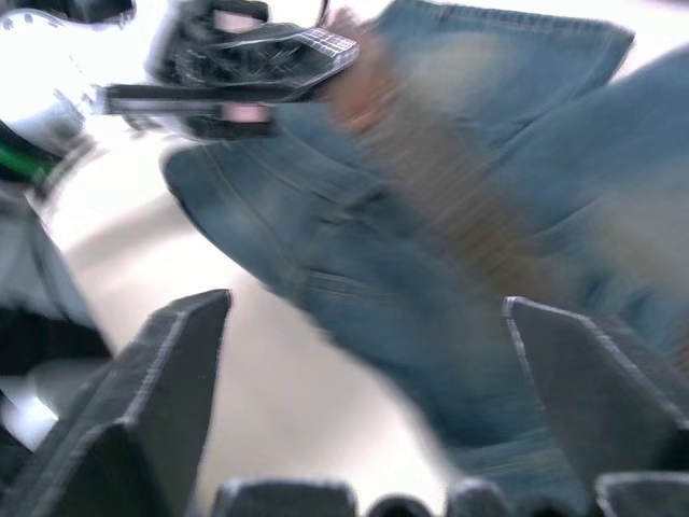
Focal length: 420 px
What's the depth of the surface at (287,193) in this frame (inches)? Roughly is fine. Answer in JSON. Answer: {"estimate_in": 12}
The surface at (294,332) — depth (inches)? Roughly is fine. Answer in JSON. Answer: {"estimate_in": 10}
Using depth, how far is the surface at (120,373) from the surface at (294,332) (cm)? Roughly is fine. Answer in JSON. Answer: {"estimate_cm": 19}
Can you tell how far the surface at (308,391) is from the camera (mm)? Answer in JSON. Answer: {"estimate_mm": 227}
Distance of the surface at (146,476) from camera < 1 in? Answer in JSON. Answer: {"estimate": false}
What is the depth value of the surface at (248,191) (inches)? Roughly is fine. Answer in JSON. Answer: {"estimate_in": 13}
